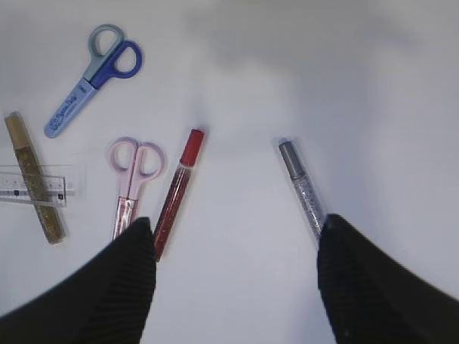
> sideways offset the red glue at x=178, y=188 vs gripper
Left: 1.9 inches
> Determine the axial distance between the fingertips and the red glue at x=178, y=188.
Around 7.6 inches
